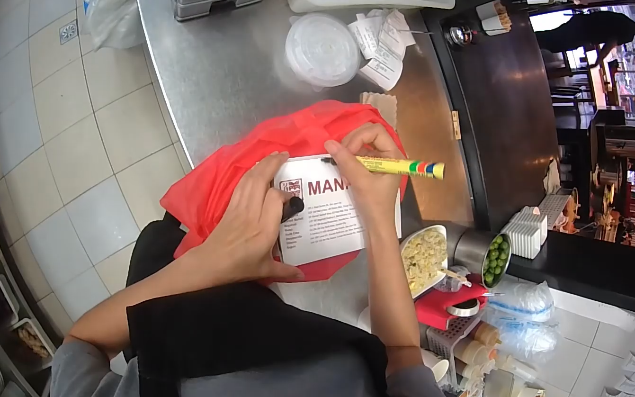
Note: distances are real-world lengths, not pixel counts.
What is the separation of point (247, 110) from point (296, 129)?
0.354ft

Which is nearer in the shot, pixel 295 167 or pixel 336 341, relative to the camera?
pixel 336 341

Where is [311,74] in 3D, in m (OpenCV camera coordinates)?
(-0.013, -0.200, 0.443)

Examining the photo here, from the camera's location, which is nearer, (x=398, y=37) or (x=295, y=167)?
(x=295, y=167)

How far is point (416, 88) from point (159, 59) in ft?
1.732

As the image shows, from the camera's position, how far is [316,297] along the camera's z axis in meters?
0.545

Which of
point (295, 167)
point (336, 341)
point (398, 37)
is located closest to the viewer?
point (336, 341)

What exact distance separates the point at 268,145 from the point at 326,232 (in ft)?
0.479

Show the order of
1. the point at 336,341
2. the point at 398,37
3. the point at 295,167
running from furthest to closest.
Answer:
the point at 398,37, the point at 295,167, the point at 336,341

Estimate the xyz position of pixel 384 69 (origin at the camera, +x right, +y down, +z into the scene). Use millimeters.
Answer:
(125, -253, 516)

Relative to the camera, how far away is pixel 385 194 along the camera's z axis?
0.302 meters

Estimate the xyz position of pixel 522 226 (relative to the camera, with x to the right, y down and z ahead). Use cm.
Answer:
(59.2, 7.5, 69.1)

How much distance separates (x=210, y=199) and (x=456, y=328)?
26.47 inches

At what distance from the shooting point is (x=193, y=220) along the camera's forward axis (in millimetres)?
342

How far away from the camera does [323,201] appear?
34.2 cm

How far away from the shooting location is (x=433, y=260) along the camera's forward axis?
58.6cm

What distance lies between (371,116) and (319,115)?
7.6 cm

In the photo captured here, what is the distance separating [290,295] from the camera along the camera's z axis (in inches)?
20.67

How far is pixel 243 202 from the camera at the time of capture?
0.999ft

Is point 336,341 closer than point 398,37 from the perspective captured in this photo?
Yes

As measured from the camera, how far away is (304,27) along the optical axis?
1.419 feet

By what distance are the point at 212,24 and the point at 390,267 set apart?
470mm

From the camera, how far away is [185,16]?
0.371 m
